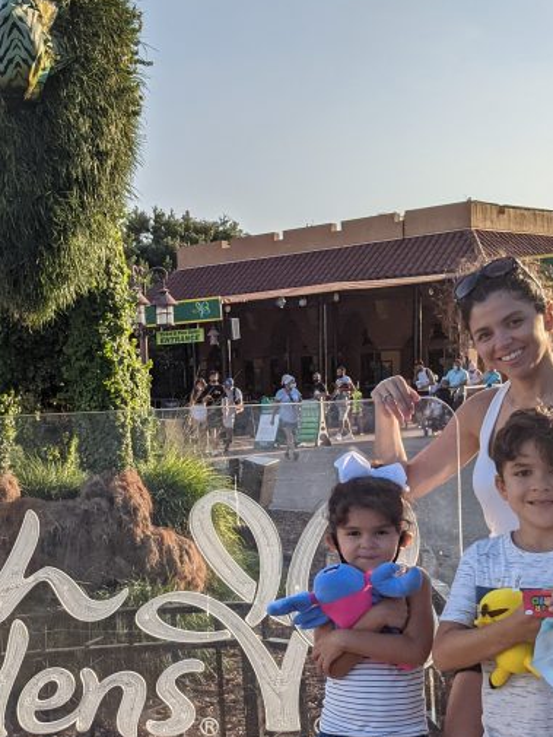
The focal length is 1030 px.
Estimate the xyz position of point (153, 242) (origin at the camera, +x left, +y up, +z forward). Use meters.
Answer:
(6.35, 6.42, 53.83)

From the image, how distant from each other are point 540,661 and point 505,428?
458 mm

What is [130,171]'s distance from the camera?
577cm

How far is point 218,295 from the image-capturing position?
33488 millimetres

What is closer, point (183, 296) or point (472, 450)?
point (472, 450)

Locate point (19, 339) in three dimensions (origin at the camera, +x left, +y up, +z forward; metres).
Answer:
(1.44, 0.16, 5.75)

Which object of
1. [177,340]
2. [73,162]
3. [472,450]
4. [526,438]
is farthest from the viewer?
[177,340]

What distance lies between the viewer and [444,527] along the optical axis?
2.68 m

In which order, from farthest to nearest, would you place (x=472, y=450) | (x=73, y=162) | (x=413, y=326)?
(x=413, y=326) → (x=73, y=162) → (x=472, y=450)

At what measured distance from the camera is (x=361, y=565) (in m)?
2.32

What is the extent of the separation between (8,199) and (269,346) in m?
30.8

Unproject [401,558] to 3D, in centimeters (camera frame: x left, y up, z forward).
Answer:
(-32, -48, 262)

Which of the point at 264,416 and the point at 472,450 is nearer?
the point at 472,450

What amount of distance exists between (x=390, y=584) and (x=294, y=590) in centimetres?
55

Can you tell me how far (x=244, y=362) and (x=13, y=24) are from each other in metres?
31.4

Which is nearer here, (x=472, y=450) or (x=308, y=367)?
(x=472, y=450)

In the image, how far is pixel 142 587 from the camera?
2826 millimetres

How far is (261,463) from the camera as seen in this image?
2.95 meters

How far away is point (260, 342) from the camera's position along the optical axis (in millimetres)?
35977

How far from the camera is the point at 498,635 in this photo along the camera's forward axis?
77.5 inches

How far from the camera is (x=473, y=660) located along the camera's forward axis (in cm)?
203

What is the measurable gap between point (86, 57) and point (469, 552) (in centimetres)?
402

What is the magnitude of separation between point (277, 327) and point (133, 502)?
3249 cm
